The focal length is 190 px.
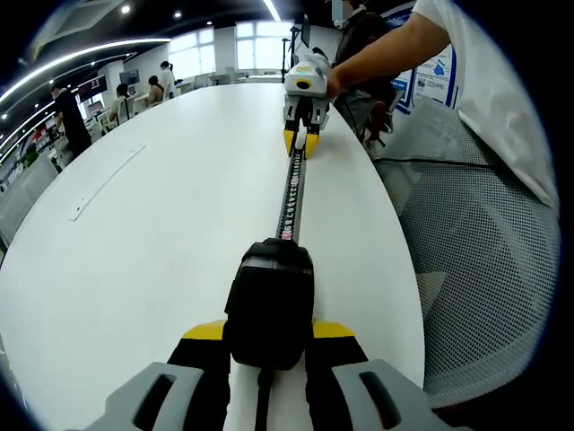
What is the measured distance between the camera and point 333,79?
299mm

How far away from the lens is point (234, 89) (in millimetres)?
1042

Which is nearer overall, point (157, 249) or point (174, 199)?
point (157, 249)

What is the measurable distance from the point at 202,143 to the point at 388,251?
0.429 meters

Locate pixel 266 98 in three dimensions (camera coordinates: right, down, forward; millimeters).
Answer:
(-49, -619, 764)

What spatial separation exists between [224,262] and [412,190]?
1.018ft

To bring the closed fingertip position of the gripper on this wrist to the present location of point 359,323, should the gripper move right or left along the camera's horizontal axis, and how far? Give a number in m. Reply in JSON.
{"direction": "right", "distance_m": 0.074}

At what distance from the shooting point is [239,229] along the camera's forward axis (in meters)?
0.223

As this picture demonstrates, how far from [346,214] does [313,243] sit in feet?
0.239

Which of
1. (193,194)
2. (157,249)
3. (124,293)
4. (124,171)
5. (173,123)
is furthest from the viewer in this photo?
(173,123)

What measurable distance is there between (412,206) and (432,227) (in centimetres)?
6.1

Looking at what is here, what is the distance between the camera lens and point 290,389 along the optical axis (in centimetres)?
11.3

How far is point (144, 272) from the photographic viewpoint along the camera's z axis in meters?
0.176

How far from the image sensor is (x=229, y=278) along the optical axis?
18.1 cm

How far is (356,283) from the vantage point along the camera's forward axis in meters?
0.180

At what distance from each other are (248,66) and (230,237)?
5540 mm

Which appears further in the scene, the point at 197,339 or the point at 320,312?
the point at 320,312

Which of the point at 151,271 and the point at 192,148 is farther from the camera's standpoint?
the point at 192,148

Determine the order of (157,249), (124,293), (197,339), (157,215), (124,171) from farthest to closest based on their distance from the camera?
(124,171) → (157,215) → (157,249) → (124,293) → (197,339)

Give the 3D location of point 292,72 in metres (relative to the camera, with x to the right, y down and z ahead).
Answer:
(0.027, -0.265, 0.246)

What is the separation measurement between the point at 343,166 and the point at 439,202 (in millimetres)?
188

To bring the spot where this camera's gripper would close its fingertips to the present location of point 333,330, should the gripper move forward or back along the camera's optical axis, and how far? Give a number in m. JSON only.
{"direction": "back", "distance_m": 0.027}

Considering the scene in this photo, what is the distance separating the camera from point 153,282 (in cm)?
17.0

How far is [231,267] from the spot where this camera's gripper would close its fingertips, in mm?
91

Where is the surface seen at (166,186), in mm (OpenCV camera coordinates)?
(-188, -70, 280)

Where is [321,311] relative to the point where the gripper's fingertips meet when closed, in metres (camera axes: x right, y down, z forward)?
(0.038, 0.019, 0.046)

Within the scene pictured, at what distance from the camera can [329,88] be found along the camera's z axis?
30.1 cm
